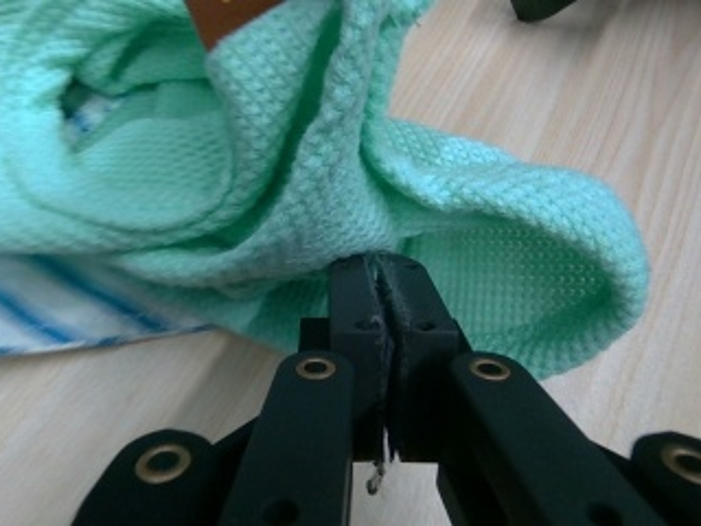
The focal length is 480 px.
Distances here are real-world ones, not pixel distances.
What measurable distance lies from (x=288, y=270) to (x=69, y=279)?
0.162 feet

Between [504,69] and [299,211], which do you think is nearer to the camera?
[299,211]

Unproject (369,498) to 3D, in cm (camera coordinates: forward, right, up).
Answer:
(10.7, 0.4, -5.3)

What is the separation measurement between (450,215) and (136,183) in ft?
0.217

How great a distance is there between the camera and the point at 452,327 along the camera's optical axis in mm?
76

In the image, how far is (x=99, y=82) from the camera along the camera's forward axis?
4.74 inches

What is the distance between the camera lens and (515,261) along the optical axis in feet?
0.327

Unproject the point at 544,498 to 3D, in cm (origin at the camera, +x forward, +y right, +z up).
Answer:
(4.8, 1.9, -2.4)

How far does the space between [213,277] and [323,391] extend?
0.125ft

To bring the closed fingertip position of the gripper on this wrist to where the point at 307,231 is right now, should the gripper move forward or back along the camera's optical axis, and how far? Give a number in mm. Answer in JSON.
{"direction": "back", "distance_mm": 28}

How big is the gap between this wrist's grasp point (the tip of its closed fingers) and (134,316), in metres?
0.058

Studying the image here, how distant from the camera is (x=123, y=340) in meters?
0.116

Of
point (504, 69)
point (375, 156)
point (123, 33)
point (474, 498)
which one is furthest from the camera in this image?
point (504, 69)

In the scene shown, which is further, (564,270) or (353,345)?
(564,270)

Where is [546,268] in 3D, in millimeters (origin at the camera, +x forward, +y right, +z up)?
(98, 40, -1)

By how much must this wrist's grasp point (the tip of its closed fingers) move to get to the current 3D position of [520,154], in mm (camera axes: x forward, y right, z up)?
(53, 54, 45)

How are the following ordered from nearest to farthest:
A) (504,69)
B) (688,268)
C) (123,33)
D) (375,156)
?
(375,156) < (123,33) < (688,268) < (504,69)

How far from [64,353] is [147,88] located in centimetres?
7.8

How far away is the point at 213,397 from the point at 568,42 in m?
0.192

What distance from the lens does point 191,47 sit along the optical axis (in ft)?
0.439

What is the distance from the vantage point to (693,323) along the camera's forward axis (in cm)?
15.2

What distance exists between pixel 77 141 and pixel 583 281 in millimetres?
117

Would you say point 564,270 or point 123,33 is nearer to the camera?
point 564,270

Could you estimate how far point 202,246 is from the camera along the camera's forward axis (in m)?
0.095

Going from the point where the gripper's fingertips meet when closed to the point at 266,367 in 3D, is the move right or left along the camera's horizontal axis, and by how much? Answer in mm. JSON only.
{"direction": "left", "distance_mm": 24}

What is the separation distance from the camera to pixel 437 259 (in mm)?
107

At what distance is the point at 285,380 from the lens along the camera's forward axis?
6.5 cm
